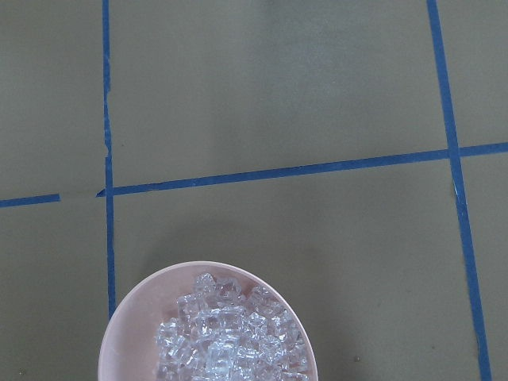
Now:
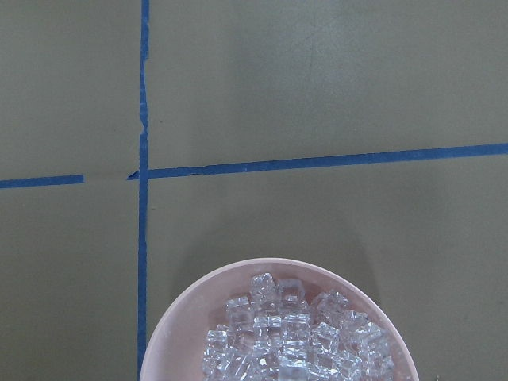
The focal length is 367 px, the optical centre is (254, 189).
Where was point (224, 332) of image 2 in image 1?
[173, 324]
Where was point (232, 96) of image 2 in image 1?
[182, 121]
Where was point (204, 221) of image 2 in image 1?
[161, 230]
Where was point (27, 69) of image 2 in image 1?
[8, 103]
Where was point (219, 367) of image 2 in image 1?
[170, 352]
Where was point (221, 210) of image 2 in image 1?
[175, 220]
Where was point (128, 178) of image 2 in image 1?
[97, 195]
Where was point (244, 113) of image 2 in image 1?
[191, 135]
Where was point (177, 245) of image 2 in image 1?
[139, 252]
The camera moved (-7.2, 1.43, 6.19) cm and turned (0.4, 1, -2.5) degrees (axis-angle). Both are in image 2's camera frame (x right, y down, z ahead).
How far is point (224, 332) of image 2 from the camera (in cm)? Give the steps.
Match in image 1: (173, 324)
Lens distortion: small
With the camera's turn undone = (173, 324) rotated by (-0.4, -1, 2.5) degrees = (160, 324)
Disparity in x = 160 - 224 = -64 px
Pixels from centre = 160 - 254 = -94 px
Depth = (focal length * move right - pixels from centre * move ahead) / disparity = (367 * (-7.2) - (-94) * 6.19) / (-64) = (-2642.4 - (-581.86)) / (-64) = -2060.54 / (-64) = 32.2 cm
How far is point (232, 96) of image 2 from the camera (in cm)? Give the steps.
Match in image 1: (182, 121)
Lens distortion: small
With the camera's turn undone = (182, 121) rotated by (-0.4, -1, 2.5) degrees = (178, 120)
Disparity in x = 178 - 232 = -54 px
Pixels from centre = 178 - 254 = -76 px
Depth = (focal length * move right - pixels from centre * move ahead) / disparity = (367 * (-7.2) - (-76) * 6.19) / (-54) = (-2642.4 - (-470.44)) / (-54) = -2171.96 / (-54) = 40.2 cm
